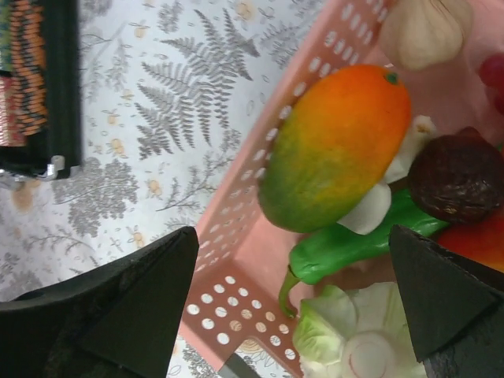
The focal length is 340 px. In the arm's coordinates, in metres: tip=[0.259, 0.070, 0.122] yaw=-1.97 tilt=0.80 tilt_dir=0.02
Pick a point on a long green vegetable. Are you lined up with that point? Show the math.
Long green vegetable: at (334, 247)
Where the gripper would land if it went straight down: (322, 215)
Offset right in the picture ≈ -0.005 m (as if seen from straight overhead; perspective puts the point's pixel right of the landing spot)
Offset up in the picture ≈ -0.032 m
Picture right, in the arm's axes = (cos(yaw), sin(yaw)) = (cos(-1.97), sin(-1.97)) = (-0.389, -0.921)
Picture up, in the arm's axes = (-sin(yaw), cos(yaw)) = (0.921, -0.389)
Move = offset right × picture right + offset up × picture up = -0.005 × (-0.389, -0.921) + (-0.032) × (0.921, -0.389) = (-0.028, 0.017) m
Goal = tip + move = (0.259, 0.070) + (-0.028, 0.017) = (0.231, 0.087) m
Length of the move = √((-0.028)² + 0.017²) = 0.033 m
Lined up (within 0.02 m)? 0.033 ≥ 0.02, so no
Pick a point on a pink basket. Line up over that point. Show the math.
Pink basket: at (231, 315)
Where the gripper would land if it went straight down: (322, 215)
Offset right in the picture ≈ -0.078 m
Offset up in the picture ≈ -0.090 m
Picture right, in the arm's axes = (cos(yaw), sin(yaw)) = (cos(-1.97), sin(-1.97)) = (-0.389, -0.921)
Picture up, in the arm's axes = (-sin(yaw), cos(yaw)) = (0.921, -0.389)
Move = offset right × picture right + offset up × picture up = -0.078 × (-0.389, -0.921) + (-0.090) × (0.921, -0.389) = (-0.053, 0.107) m
Goal = tip + move = (0.259, 0.070) + (-0.053, 0.107) = (0.206, 0.177) m
Length of the move = √((-0.053)² + 0.107²) = 0.119 m
Lined up before the move (within 0.02 m)? 0.119 ≥ 0.02, so no
